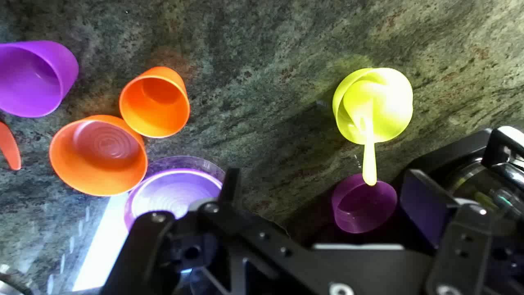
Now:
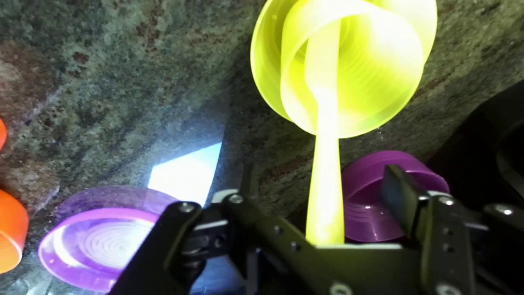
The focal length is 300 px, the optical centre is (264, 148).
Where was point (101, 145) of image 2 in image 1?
[222, 124]
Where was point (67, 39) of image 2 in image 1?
[248, 63]
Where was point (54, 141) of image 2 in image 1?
[198, 113]
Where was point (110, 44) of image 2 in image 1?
[265, 73]
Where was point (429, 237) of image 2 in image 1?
on the gripper
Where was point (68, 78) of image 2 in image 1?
[234, 82]
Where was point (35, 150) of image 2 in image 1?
hidden
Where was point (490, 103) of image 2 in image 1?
[419, 159]
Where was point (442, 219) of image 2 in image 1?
on the gripper
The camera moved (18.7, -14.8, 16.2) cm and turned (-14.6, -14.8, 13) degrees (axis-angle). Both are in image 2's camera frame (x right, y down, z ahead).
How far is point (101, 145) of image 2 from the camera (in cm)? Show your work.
Match in image 1: (222, 124)
Lens distortion: small
Corrected for the turn = (222, 124) rotated by (14.6, 14.8, -13) degrees = (286, 46)
Shift in x = 286 − 101 = 185 px
Pixels from centre = 286 − 264 = 22 px
Depth = (focal length × move right − pixels from centre × move ahead) / shift = (300 × 18.7 − 22 × 16.2) / 185 = (5610 − 356.4) / 185 = 5253.6 / 185 = 28.4 cm
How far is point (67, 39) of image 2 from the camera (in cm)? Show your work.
Match in image 1: (248, 63)
Lens distortion: small
Corrected for the turn = (248, 63) rotated by (14.6, 14.8, -13) degrees = (298, -32)
Shift in x = 298 − 67 = 231 px
Pixels from centre = 298 − 264 = 34 px
Depth = (focal length × move right − pixels from centre × move ahead) / shift = (300 × 18.7 − 34 × 16.2) / 231 = (5610 − 550.8) / 231 = 5059.2 / 231 = 21.9 cm
